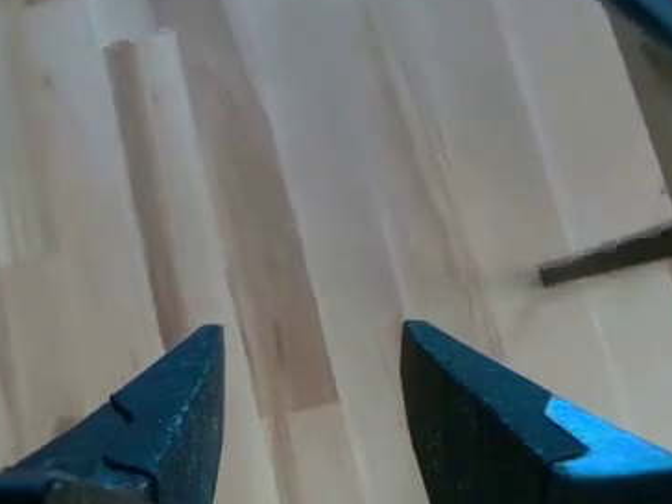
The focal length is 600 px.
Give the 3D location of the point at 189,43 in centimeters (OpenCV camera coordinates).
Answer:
(-8.7, -12.3, 34.3)

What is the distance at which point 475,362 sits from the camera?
9.1cm

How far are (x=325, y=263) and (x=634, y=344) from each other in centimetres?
16.1

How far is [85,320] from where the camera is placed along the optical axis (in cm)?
32.5

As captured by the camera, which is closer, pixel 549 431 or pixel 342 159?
pixel 549 431

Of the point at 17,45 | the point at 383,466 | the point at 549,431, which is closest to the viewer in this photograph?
the point at 549,431

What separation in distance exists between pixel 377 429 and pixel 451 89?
0.19m

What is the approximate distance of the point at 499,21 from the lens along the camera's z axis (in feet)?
1.13

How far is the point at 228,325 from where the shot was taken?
32.5 cm

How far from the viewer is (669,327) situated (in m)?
0.33

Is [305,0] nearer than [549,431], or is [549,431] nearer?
[549,431]

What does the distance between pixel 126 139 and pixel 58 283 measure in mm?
93

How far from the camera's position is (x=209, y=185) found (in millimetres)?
333

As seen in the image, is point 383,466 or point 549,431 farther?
point 383,466

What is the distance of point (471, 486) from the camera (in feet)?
0.27

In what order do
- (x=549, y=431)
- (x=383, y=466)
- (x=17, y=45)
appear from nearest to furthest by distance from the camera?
1. (x=549, y=431)
2. (x=383, y=466)
3. (x=17, y=45)

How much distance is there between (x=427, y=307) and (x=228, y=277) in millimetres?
109

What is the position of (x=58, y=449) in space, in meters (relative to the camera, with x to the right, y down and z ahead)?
(-0.029, 0.021, 0.060)

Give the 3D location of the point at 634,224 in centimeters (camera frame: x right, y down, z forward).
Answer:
(15.3, -1.4, 33.1)

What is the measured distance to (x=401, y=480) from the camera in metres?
0.32

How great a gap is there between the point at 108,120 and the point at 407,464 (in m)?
0.25

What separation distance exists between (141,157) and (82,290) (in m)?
0.08

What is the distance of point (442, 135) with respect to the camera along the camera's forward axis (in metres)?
0.34
